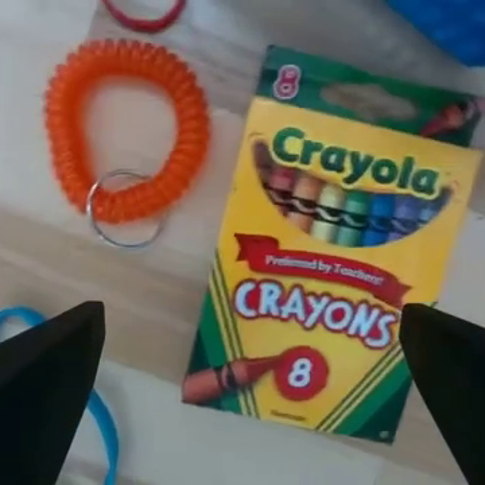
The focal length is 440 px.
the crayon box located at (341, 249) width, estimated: 7.1 cm
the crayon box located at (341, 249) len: 11.3 cm
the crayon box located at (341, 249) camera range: 13.3 cm
